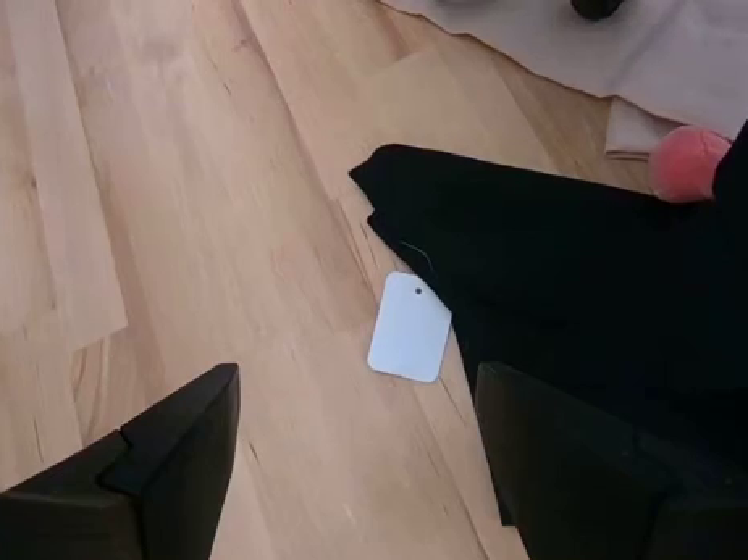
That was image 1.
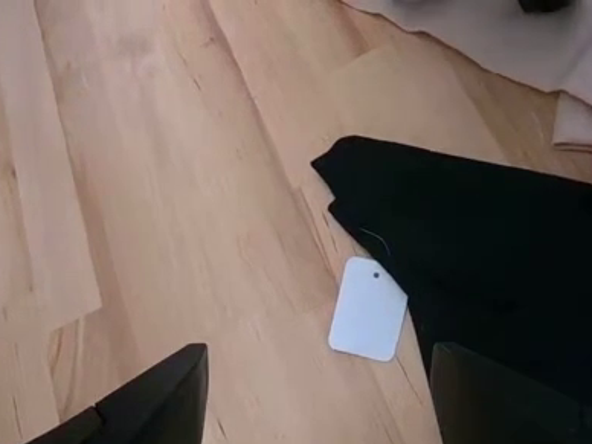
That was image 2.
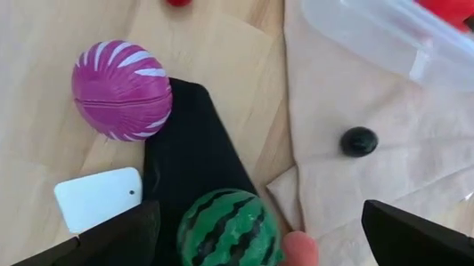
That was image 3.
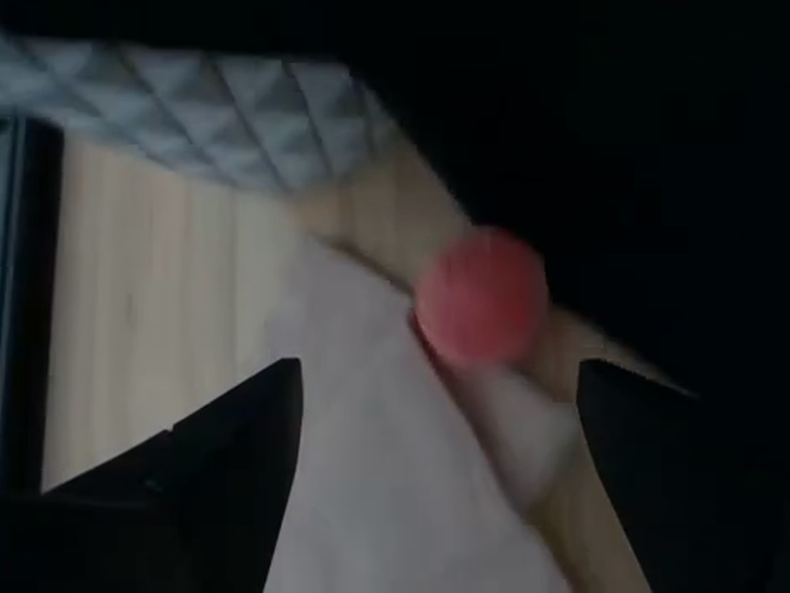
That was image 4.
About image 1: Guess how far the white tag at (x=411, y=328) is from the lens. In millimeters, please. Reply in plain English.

The camera is 264 mm from the white tag at (x=411, y=328).

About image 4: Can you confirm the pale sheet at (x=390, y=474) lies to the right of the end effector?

no

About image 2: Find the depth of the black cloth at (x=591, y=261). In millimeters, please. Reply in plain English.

Close to 234 mm.

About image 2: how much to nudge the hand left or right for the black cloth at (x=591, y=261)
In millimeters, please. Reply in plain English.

That's 136 mm to the right.

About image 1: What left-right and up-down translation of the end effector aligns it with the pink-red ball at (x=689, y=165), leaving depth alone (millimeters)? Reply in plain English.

Needs 148 mm to the right and 30 mm up to point at the pink-red ball at (x=689, y=165).

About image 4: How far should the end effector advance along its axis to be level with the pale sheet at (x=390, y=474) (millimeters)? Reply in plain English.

The pale sheet at (x=390, y=474) is 30 mm ahead.

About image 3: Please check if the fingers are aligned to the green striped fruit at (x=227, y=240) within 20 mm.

no

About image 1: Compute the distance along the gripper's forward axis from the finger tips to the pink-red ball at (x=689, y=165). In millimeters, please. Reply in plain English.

Around 133 mm to go.

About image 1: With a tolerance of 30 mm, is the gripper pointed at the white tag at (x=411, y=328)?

no

